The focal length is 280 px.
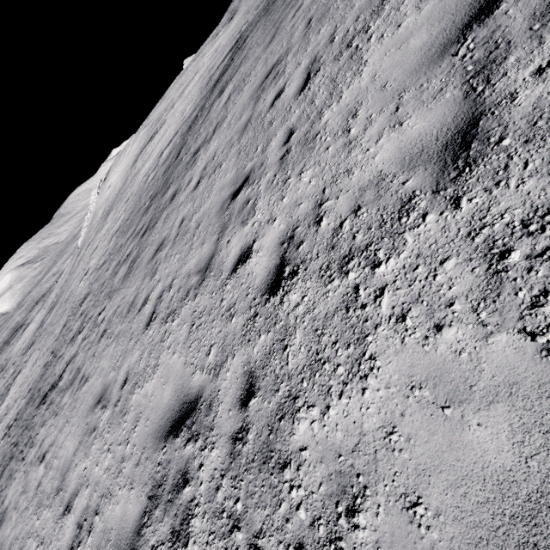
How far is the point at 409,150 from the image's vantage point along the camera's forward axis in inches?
108

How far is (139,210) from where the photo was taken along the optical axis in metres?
14.1

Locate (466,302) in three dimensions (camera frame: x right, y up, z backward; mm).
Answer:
(1296, -184, -1864)

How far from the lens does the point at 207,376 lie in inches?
146

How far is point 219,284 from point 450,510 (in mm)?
3703

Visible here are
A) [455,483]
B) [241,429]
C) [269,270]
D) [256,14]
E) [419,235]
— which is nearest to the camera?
[455,483]

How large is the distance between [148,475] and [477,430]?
4.10 metres

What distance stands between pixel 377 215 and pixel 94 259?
22830 mm

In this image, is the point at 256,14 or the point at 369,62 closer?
the point at 369,62

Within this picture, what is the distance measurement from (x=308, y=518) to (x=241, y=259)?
315 centimetres

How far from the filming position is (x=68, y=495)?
553 cm

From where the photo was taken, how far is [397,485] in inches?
68.1

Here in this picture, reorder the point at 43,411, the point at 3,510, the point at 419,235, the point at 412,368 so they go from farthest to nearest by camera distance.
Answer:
the point at 43,411, the point at 3,510, the point at 419,235, the point at 412,368

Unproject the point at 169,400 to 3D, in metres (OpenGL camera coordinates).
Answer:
(-1.60, -1.90, -4.18)

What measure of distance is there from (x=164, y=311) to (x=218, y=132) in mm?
6132

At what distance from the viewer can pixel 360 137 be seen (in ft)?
11.0

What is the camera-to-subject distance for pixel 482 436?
5.05 feet

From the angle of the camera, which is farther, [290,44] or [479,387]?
[290,44]

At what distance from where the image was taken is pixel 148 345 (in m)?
5.72

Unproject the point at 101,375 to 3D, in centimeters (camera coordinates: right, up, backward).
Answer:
(-455, -263, -722)

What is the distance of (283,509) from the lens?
220cm

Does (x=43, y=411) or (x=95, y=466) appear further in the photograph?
(x=43, y=411)

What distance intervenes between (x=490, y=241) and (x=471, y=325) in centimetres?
61
